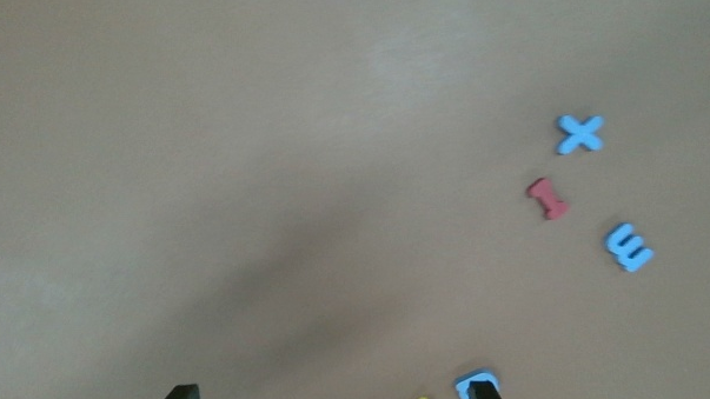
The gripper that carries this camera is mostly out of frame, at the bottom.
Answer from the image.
Input: do i go right to grab the blue cross @ [582, 132]? Yes or no?
Output: Yes
Input: Estimate how much forward motion is left before the fingertips come level with the blue cross @ [582, 132]. Reply in plain English.
Output: The blue cross @ [582, 132]: 189 mm.
Input: What's the end-effector-frame vertical offset between the gripper's line and the blue cross @ [582, 132]? Reply in plain English.
Output: Moving 107 mm up aligns it.
